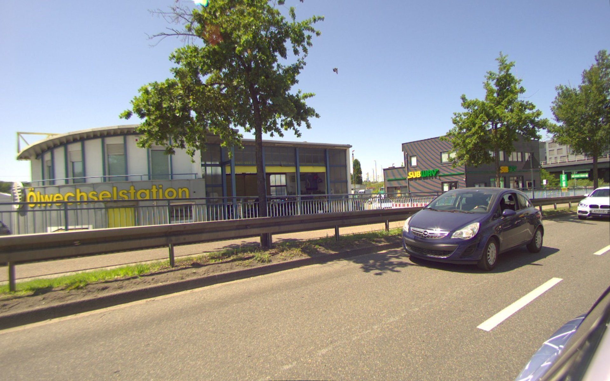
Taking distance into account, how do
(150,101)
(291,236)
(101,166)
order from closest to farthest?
(150,101) → (291,236) → (101,166)

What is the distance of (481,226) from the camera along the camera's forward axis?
219 inches

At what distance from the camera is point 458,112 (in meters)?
15.0

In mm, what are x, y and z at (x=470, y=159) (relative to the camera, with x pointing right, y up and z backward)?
(7968, 1252, -14827)

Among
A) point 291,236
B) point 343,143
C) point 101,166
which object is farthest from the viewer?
point 343,143

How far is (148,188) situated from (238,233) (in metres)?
13.1

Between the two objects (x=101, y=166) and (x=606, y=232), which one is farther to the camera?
(x=101, y=166)

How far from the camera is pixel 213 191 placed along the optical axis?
2151cm

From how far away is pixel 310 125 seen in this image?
942 centimetres

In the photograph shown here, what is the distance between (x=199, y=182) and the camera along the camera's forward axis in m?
18.0

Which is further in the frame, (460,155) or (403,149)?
(403,149)

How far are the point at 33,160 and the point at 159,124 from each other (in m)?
19.2

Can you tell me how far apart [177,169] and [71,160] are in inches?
229

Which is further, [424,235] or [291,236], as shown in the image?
[291,236]

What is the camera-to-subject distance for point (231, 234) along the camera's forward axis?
18.7 ft

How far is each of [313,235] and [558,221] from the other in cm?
1066

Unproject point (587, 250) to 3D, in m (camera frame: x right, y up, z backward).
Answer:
(6.50, -1.39, -7.15)

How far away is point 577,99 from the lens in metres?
20.0

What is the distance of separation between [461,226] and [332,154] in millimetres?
22126

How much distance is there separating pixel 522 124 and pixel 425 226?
11.0 meters

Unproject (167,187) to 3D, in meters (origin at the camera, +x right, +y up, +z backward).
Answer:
(-7.26, -0.03, -17.14)

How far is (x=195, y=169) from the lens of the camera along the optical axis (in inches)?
721

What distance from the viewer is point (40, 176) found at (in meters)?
19.5
